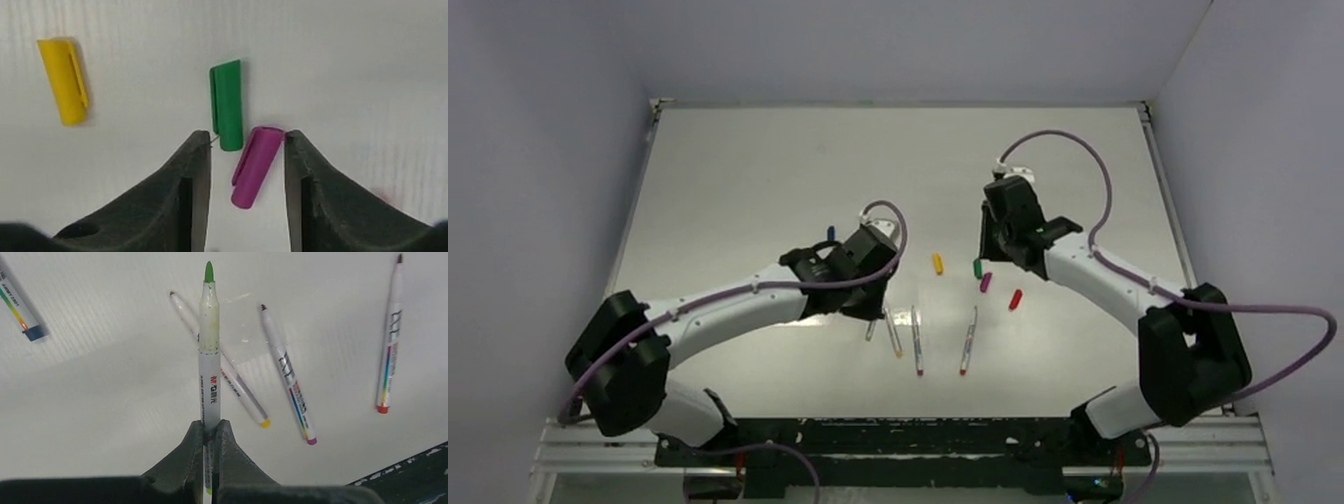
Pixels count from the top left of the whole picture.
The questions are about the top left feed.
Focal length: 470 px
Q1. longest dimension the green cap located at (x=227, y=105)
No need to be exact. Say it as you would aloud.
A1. forty-one millimetres

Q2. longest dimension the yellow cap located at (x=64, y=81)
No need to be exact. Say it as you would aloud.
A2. forty millimetres

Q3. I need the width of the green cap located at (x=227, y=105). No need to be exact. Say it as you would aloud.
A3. fourteen millimetres

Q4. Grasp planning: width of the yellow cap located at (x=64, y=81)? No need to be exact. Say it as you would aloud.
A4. fifteen millimetres

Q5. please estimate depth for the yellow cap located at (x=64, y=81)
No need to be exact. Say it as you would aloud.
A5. two hundred sixteen millimetres

